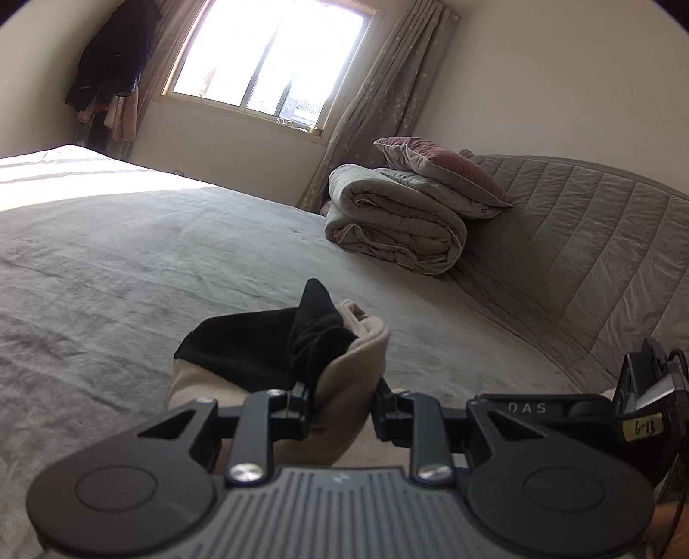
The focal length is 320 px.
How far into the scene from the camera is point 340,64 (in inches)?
86.62

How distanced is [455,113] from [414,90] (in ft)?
2.17

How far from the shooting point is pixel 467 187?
104.3 centimetres

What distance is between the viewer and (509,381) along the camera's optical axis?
1.739 feet

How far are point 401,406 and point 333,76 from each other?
2.89m

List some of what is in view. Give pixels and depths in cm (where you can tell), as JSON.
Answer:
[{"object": "curtain", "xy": [388, 85], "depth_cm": 210.6}, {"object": "window", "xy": [267, 56]}, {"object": "beige-and-black garment", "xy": [344, 387], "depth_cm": 11.9}, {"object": "rolled duvet", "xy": [395, 219], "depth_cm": 105.0}, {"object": "quilted grey headboard", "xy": [581, 240], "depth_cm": 74.8}, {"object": "pink pillow", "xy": [444, 167], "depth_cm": 98.1}]

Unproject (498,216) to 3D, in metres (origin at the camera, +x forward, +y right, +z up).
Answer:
(1.113, 0.610, 0.320)

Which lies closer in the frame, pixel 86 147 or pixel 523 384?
pixel 523 384

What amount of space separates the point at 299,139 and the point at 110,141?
1592 millimetres

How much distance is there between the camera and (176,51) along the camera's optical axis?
177.0 cm

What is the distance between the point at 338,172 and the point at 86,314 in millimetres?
1255

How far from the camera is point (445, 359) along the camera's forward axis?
0.53 meters

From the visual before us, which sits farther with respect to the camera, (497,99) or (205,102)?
(205,102)

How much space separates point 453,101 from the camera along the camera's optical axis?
184.5 centimetres

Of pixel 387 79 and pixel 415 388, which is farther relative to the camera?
pixel 387 79

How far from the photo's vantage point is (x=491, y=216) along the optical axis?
1.12 metres

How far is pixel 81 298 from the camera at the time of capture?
294 mm

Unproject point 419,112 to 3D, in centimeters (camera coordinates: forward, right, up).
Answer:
(229.5, 65.6, 156.0)
